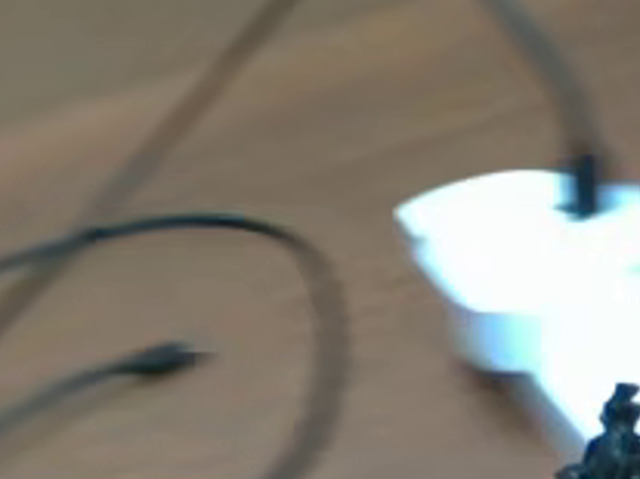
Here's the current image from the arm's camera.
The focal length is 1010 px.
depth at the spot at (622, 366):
32.1 cm
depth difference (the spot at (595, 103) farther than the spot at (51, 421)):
12.0 cm
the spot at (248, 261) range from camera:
44.0 cm
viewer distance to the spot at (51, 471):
35.6 cm
